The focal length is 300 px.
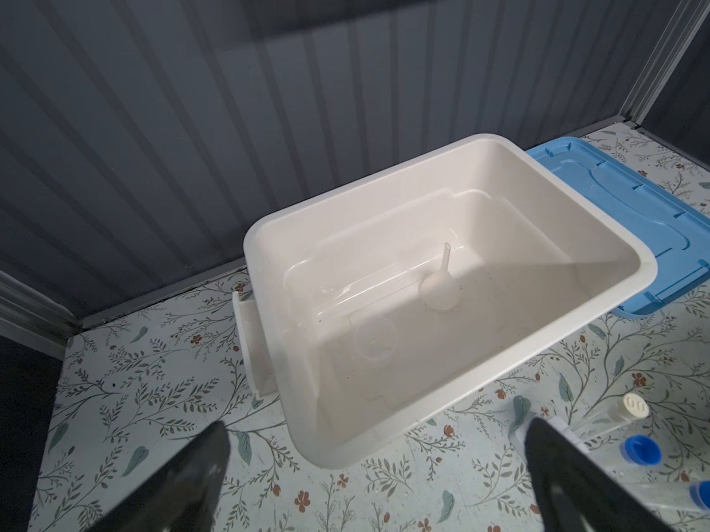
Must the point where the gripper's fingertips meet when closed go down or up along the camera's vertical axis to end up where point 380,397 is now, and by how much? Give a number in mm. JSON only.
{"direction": "down", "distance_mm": 101}

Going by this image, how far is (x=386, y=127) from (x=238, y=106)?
22.0 cm

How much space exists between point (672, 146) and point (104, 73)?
100.1 centimetres

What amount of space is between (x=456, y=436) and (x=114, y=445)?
412 mm

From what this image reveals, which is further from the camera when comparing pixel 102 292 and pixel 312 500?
pixel 102 292

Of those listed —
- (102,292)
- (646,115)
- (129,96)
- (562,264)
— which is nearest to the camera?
(562,264)

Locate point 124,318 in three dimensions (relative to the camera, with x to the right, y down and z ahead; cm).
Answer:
(-35.7, 7.6, 49.3)

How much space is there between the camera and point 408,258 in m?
0.449

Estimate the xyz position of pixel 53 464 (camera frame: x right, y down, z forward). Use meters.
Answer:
(-0.359, 0.223, 0.384)

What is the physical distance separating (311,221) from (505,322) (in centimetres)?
28.8

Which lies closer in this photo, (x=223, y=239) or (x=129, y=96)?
(x=129, y=96)

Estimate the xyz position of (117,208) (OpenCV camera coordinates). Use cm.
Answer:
(-32.0, -7.3, 43.0)

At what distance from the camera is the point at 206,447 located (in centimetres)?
8.6

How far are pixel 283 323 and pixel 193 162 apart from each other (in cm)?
28.0

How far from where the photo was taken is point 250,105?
0.395 m

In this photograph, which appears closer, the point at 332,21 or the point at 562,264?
the point at 562,264

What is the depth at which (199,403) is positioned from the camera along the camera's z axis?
40.0cm

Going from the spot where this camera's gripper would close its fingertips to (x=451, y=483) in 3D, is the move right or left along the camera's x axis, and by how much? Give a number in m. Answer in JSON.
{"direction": "right", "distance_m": 0.098}

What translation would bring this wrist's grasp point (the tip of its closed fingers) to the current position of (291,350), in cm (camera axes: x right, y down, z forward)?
(-5.8, 1.5, 16.1)

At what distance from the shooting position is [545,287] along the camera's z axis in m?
0.346

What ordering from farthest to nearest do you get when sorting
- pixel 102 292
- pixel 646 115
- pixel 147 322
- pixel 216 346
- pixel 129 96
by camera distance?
1. pixel 646 115
2. pixel 102 292
3. pixel 147 322
4. pixel 216 346
5. pixel 129 96

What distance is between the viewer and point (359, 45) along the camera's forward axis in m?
0.388

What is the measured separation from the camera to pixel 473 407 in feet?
1.145

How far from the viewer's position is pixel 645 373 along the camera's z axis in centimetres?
33.9

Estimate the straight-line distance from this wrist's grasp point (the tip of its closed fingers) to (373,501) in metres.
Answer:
0.286

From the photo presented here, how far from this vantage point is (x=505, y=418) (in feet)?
1.105

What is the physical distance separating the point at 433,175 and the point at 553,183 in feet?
0.431
